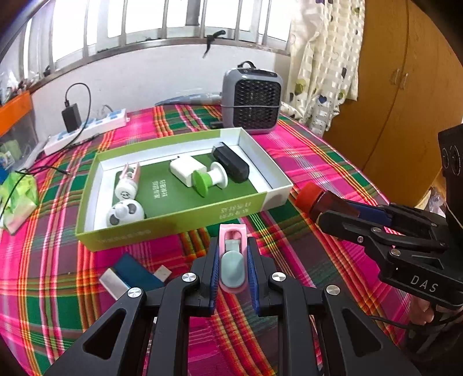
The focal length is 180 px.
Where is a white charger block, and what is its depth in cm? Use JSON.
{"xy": [184, 166], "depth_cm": 22.0}
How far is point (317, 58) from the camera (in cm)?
46.6
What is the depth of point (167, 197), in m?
0.21
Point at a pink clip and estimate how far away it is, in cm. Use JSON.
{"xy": [229, 231], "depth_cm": 11.6}
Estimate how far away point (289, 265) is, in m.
0.16
